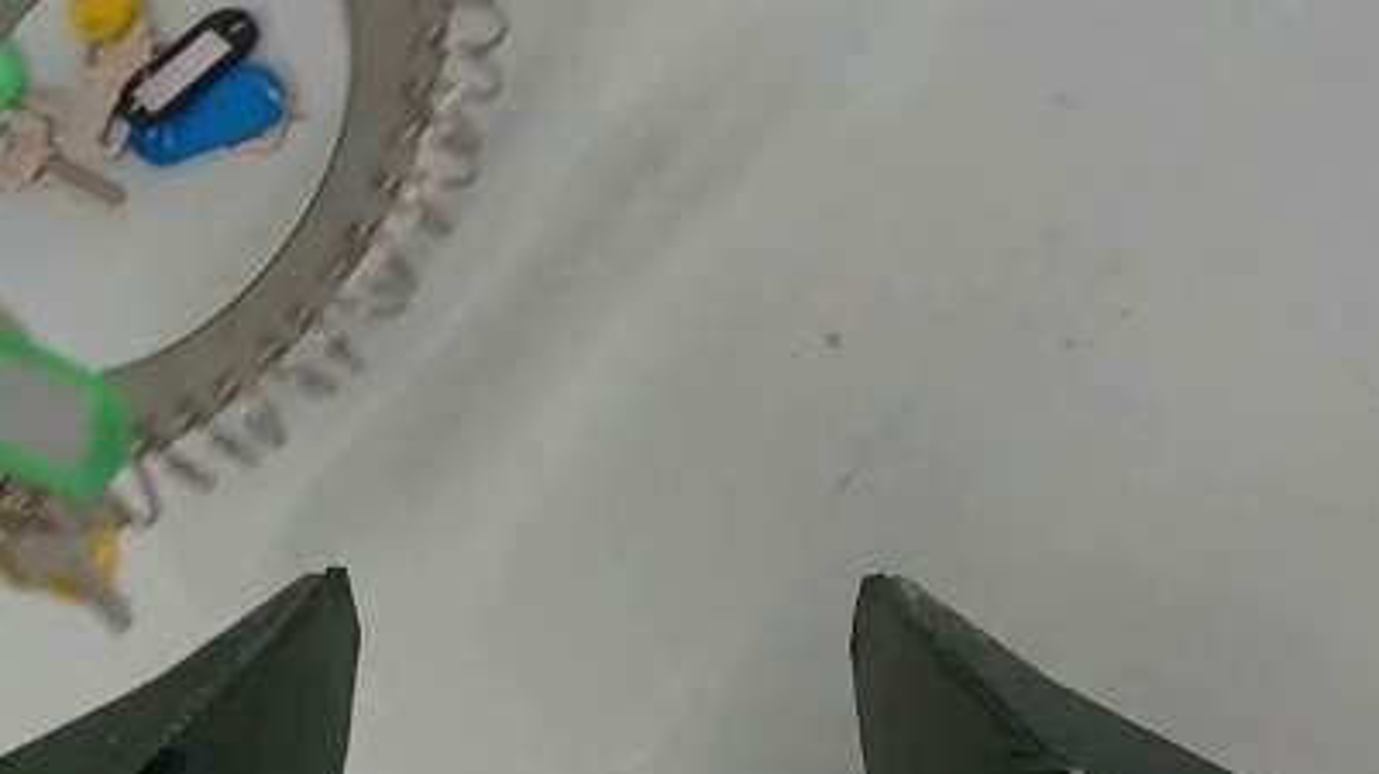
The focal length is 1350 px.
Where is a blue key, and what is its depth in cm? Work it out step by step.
Pixel: (242, 104)
Opposite edges: (147, 164), (282, 82)
Span in the image = √((282 − 147)² + (164 − 82)²) = 158 px
Actual span ≈ 4.6 cm
Distance = focal length × actual span ÷ span in the image = 1350 × 4.6 ÷ 158 = 39.3 cm
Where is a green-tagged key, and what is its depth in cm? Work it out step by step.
Pixel: (36, 414)
Opposite edges: (5, 474), (62, 360)
Span in the image = √((62 − 5)² + (474 − 360)²) = 127 px
Actual span ≈ 2.1 cm
Distance = focal length × actual span ÷ span in the image = 1350 × 2.1 ÷ 127 = 22.3 cm
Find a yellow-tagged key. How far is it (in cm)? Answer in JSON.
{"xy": [104, 1], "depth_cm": 40.3}
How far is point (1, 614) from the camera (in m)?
0.368
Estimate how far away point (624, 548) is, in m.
0.336
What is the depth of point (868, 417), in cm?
33.2
